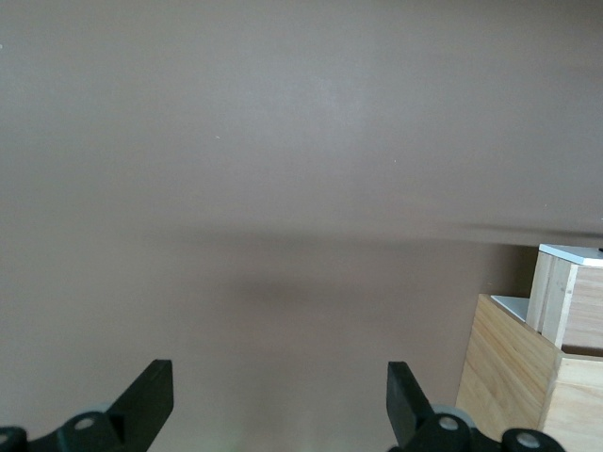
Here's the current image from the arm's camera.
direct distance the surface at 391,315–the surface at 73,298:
539 millimetres.
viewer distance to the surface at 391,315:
621 millimetres.
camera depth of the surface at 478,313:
609 millimetres.
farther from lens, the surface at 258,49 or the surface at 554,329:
The surface at 258,49.
